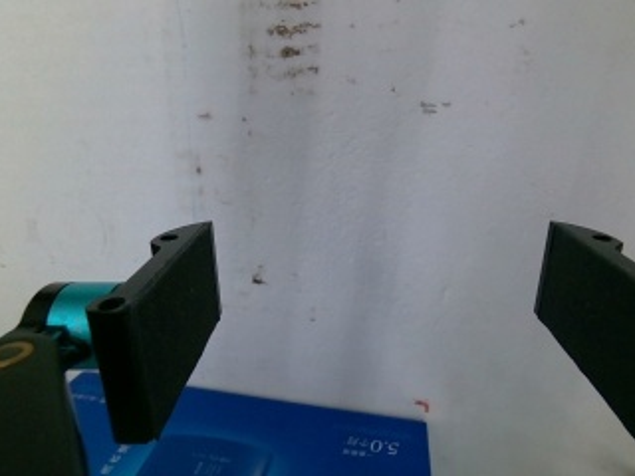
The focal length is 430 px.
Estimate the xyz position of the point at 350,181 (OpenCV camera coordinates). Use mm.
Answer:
(19, -32, 247)

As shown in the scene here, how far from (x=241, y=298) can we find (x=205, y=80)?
0.133 meters

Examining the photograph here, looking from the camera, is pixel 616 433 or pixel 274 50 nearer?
pixel 274 50

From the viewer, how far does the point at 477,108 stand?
224mm

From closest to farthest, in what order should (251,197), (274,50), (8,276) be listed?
(274,50)
(251,197)
(8,276)

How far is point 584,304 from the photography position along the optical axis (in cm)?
8.5

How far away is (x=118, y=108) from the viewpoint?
258mm

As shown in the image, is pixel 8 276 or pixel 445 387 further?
pixel 8 276

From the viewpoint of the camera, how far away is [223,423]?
10.68 inches

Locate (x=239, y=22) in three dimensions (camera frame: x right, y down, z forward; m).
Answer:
(-0.041, -0.114, 0.230)

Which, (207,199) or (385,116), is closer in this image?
(385,116)

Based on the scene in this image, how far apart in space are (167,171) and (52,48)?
9.3 cm

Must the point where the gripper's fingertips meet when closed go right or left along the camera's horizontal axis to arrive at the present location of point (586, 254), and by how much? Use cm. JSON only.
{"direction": "right", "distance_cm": 3.9}

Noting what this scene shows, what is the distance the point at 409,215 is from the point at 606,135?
111 millimetres

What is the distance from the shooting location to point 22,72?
261 mm

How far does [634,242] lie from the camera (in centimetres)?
23.0

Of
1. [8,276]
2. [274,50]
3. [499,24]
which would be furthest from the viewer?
[8,276]

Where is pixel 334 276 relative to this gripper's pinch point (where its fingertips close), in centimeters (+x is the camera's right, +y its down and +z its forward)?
(-0.5, 1.6, 15.3)

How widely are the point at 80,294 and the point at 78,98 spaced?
0.223 m

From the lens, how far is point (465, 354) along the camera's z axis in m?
0.266

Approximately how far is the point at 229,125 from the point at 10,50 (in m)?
0.135

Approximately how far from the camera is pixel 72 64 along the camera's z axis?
254 millimetres

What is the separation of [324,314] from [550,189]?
15.2cm

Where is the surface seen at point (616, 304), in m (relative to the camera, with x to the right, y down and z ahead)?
(0.055, 0.012, 0.076)

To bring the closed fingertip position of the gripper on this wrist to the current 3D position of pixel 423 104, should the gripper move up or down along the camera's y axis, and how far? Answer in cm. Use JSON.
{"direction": "up", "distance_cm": 7.9}

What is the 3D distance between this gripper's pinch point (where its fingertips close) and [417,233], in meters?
0.144

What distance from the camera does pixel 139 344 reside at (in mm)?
70
